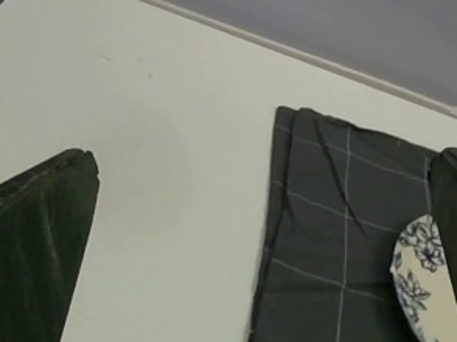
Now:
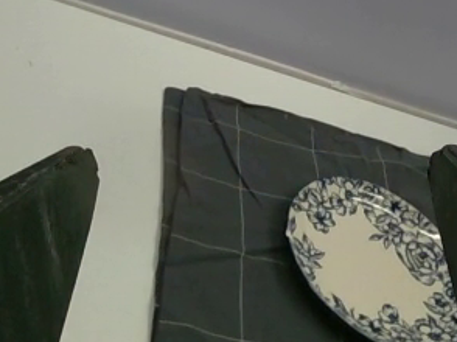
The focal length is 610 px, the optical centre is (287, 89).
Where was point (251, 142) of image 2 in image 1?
[360, 168]
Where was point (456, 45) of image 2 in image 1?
out of view
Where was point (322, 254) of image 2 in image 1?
[427, 294]
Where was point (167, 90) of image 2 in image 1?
[279, 110]
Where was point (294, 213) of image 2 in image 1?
[401, 248]
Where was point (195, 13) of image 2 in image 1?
[312, 31]
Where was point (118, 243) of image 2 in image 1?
[219, 263]
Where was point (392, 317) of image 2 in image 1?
out of view
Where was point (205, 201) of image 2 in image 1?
[309, 227]
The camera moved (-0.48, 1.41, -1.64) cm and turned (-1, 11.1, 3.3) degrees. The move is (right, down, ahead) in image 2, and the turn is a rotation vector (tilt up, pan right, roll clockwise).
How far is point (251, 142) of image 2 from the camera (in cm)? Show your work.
Same point in image 1: (360, 168)
Lens distortion: small
Corrected for the turn = (360, 168) rotated by (1, -11.1, -3.3) degrees = (246, 156)
Shift in y = 156 − 142 = 14 px
Pixels from centre = 156 − 89 = 67 px
Depth = (focal length × move down − pixels from centre × move ahead) / shift = (610 × 1.41 − 67 × (-1.64)) / 14 = (860.1 − (-109.88)) / 14 = 969.98 / 14 = 69.3 cm
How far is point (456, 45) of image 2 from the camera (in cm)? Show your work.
Same point in image 1: out of view, so can't triangulate
Depth by eye ≈ 90.4 cm
